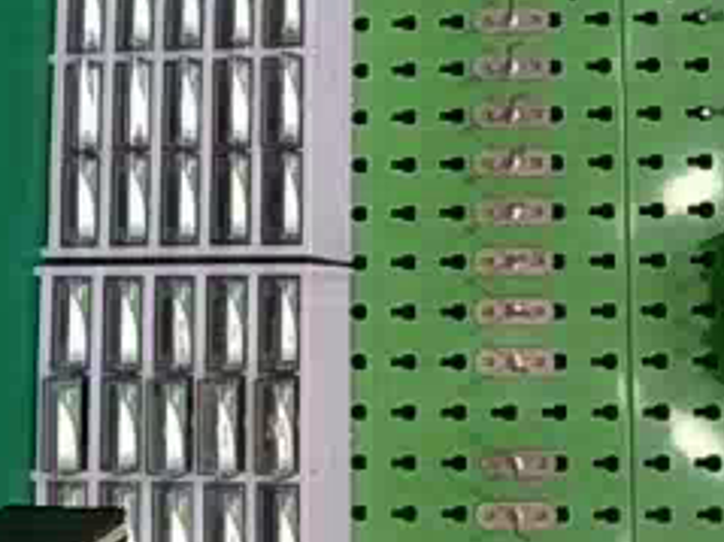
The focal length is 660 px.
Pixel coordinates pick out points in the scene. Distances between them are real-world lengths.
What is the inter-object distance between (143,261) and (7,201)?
0.107m

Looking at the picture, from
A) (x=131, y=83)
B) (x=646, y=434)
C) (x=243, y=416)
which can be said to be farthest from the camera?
(x=646, y=434)

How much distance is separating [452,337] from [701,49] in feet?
1.263

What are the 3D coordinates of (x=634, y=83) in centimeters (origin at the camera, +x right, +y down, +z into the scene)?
(27.5, -19.0, 62.2)

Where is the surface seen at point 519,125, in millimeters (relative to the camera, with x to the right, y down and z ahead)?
(160, -148, 643)

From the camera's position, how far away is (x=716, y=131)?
23.79 inches

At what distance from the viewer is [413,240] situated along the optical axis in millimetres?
662

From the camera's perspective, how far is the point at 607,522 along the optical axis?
616mm

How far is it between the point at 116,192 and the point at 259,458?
9.50 inches

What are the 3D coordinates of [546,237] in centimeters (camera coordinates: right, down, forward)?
(18.5, -3.3, 63.5)

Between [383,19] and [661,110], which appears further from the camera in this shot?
[383,19]

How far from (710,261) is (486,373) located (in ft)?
0.819

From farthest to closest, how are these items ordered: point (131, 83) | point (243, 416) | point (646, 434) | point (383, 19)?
point (383, 19) > point (646, 434) > point (131, 83) > point (243, 416)

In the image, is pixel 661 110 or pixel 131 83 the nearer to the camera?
pixel 131 83

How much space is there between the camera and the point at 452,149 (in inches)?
25.85

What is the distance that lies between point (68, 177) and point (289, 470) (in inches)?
11.71

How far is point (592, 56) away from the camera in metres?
0.631

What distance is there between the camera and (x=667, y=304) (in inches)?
24.00

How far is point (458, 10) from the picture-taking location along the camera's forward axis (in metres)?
0.659

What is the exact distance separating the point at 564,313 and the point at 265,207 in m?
0.311

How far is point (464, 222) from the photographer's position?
2.138 ft

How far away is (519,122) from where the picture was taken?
64.3 centimetres
